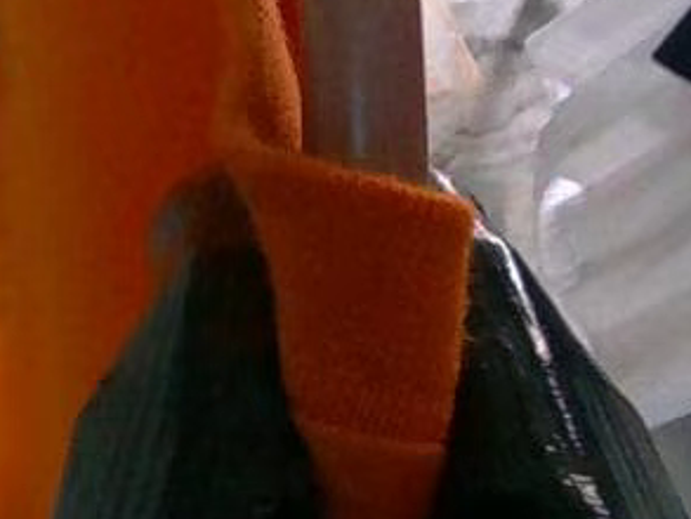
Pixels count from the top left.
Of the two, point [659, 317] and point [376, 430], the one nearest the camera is point [376, 430].
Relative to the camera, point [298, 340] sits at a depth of 63 mm.
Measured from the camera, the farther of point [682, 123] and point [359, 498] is point [682, 123].
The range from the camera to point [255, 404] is 62 mm.
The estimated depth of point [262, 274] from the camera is 69 mm.
